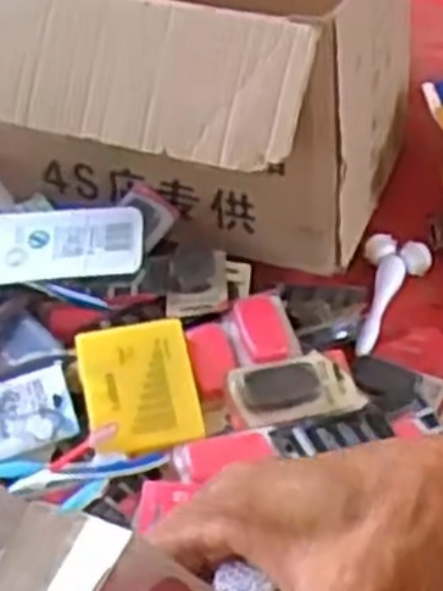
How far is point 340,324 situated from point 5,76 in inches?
14.22

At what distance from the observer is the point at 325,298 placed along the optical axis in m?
0.968

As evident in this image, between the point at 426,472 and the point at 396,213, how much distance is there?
810mm

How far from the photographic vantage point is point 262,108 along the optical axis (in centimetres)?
81.4

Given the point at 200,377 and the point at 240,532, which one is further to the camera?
the point at 200,377

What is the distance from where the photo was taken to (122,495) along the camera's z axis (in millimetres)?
796

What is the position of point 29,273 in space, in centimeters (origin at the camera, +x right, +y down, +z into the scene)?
(-16.8, -1.9, 91.5)

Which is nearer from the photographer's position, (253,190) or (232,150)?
(232,150)

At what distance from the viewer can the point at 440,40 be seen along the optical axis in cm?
123.6

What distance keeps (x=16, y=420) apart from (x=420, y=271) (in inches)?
16.63

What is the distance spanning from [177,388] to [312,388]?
113 millimetres

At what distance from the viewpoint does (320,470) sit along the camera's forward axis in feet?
0.969

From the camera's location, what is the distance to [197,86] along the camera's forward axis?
0.834m

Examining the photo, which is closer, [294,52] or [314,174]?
[294,52]

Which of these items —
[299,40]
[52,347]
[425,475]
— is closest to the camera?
[425,475]

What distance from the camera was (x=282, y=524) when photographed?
290 millimetres

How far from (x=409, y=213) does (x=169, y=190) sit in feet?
0.867

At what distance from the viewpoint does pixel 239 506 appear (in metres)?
0.295

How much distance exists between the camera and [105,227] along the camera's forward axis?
0.924 meters

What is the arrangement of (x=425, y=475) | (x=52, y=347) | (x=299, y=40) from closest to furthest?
1. (x=425, y=475)
2. (x=299, y=40)
3. (x=52, y=347)

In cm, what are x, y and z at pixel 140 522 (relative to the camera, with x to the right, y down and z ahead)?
(-6.2, 17.5, 78.6)

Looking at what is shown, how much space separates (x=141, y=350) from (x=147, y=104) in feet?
0.662

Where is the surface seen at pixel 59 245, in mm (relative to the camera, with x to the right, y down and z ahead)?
(-143, -45, 927)
